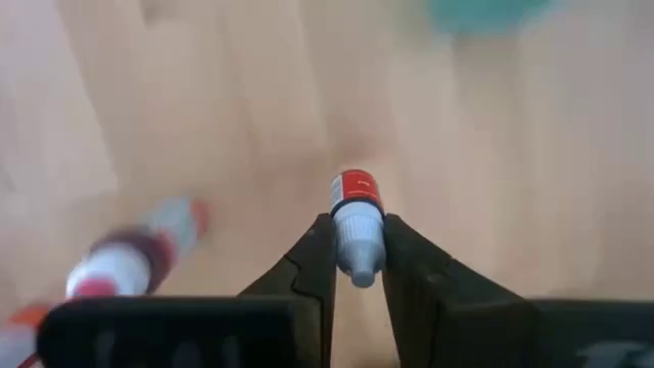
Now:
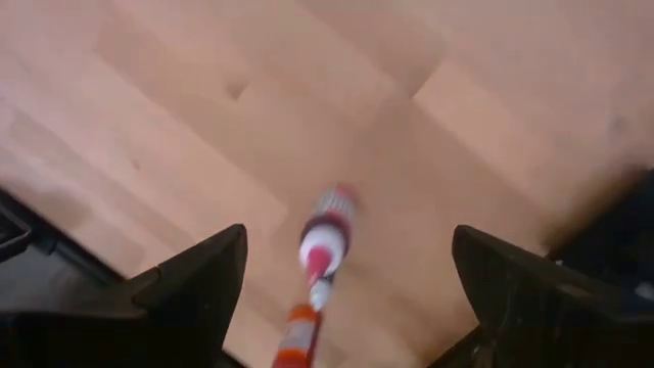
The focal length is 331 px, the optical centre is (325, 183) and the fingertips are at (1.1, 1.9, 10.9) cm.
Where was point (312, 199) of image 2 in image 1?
[154, 197]
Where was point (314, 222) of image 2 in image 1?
[125, 236]
